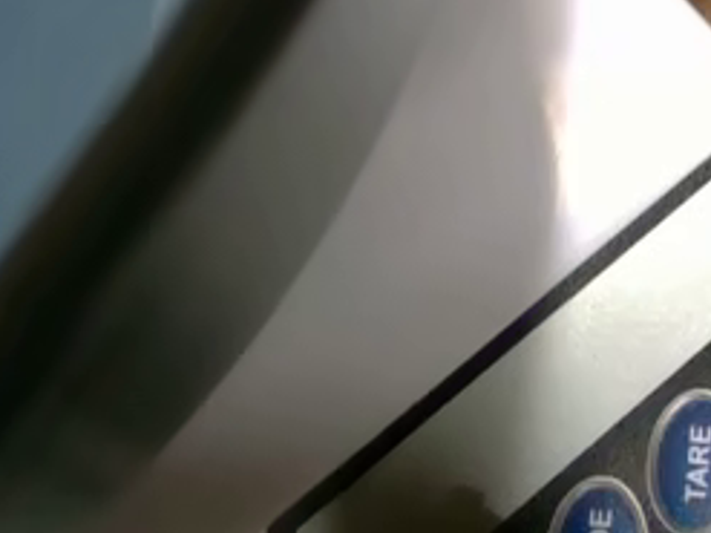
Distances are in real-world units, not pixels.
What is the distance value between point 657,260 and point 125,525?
0.06 m

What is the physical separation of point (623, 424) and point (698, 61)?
4.2cm

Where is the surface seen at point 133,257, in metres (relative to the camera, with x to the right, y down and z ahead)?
(-0.023, -0.001, 0.105)

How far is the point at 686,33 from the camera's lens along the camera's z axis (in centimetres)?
10.2

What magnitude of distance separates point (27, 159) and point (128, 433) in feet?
0.10

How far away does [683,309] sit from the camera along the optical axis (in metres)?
0.10

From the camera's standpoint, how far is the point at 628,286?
0.322 feet

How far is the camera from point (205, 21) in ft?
0.35

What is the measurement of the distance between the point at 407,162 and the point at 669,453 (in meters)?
0.04

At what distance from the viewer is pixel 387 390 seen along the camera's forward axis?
10.0 cm

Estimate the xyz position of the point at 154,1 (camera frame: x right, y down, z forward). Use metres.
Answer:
(-0.021, -0.029, 0.108)

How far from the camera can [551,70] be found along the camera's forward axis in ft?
0.34

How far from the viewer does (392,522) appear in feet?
0.32

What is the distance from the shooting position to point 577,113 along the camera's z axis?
0.10m

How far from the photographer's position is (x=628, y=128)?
10.1 cm

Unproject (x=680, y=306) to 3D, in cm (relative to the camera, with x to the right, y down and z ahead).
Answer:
(3.5, 0.4, 9.7)

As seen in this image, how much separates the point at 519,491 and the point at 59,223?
0.06 m
